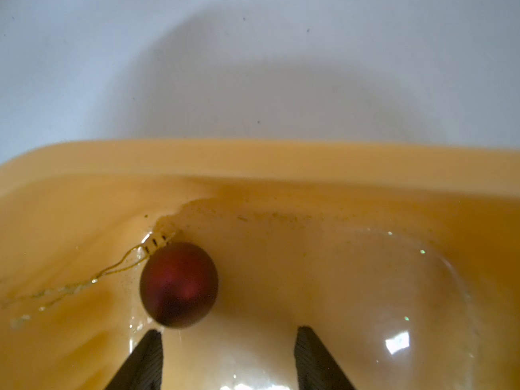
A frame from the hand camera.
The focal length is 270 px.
What's the depth to the yellow tray at x=430, y=253? (Unit: mm)
=> 90
What's the depth to the dark red ornament at x=178, y=278? (Unit: mm)
=> 98
Where do I need to move, side to side and up and down, to be pointing at the yellow tray at x=430, y=253? (Unit: mm) Use signs: + is right and down.
=> +69, -31
Operator here: in the gripper camera, should I jog up or down to aim at the dark red ornament at x=178, y=278?
=> up
Q: lateral offset of the dark red ornament at x=178, y=278 from the end effector's fingertips. (Unit: mm) Count right as positive.
=> -17
